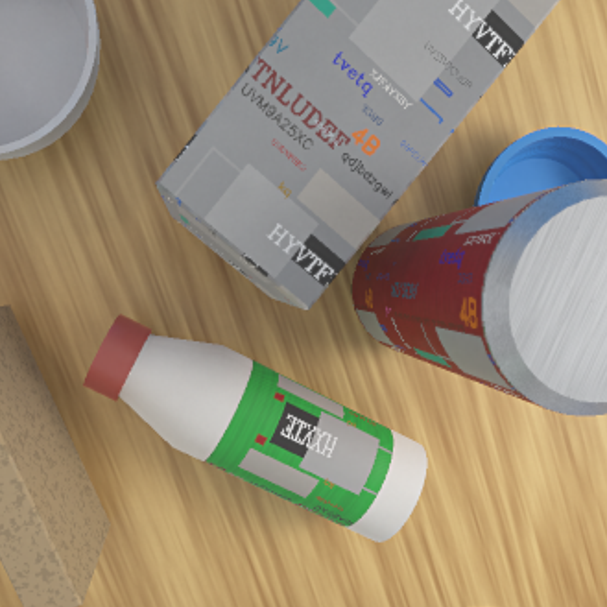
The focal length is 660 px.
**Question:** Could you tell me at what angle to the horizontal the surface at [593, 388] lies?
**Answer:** roughly 0°

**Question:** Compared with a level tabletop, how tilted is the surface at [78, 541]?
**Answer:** roughly 90°

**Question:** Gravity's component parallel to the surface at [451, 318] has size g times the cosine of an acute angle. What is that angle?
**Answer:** roughly 0°

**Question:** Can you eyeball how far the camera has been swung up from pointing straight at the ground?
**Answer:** roughly 9°

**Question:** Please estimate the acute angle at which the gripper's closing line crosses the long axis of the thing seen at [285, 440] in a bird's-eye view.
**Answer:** roughly 27°

